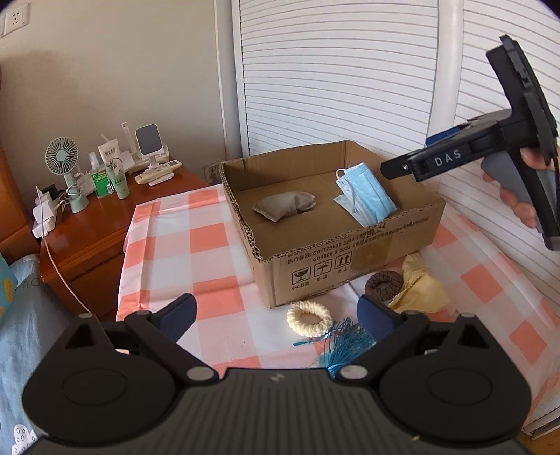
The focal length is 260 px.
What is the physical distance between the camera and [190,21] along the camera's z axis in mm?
661

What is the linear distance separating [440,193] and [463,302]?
307mm

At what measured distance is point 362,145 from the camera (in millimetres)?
629

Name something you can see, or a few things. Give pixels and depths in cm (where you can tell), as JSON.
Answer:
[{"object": "brown braided ring", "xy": [383, 285]}, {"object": "pink-and-white checked cloth", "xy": [209, 238], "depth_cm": 37.7}, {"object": "wooden bedside table", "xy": [101, 224], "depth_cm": 51.4}, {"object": "cream braided ring", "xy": [310, 319]}, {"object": "blue tassel", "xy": [345, 345], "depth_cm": 20.8}, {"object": "yellow cloth", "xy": [420, 291], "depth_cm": 24.4}]

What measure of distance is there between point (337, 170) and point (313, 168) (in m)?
0.051

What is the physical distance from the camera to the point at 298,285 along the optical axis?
265 millimetres

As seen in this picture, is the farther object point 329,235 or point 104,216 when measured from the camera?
point 104,216

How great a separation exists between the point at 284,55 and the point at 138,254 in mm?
701

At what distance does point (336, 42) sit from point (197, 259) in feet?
2.005

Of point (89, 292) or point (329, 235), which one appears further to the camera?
point (89, 292)

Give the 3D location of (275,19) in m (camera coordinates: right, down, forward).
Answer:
(-0.004, -0.671, 0.607)

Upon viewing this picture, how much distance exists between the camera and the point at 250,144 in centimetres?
102.7

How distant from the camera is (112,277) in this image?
523 mm

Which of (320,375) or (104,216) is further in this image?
(104,216)

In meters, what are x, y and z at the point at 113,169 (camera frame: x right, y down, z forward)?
(-0.407, -0.165, 0.546)

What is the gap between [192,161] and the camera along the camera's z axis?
98.9cm

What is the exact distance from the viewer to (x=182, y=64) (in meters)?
0.746

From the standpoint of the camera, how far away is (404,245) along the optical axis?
29.9 cm
